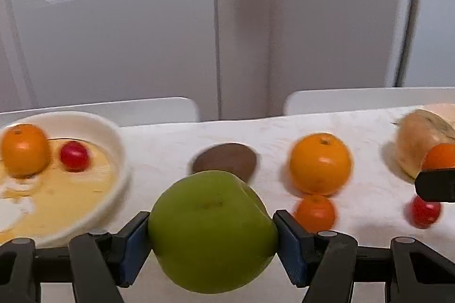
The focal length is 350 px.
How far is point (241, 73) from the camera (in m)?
1.350
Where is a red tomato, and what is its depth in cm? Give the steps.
Position in the image: (75, 157)
Endpoints: (68, 141), (80, 171)
Size in the image = sqrt((80 - 68)**2 + (171 - 141)**2) = 32 px
True size ~ 3.3 cm
Depth = focal length * true size / size in the image = 350 * 3.3 / 32 = 36.1 cm
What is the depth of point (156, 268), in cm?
25.9
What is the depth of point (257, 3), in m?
1.188
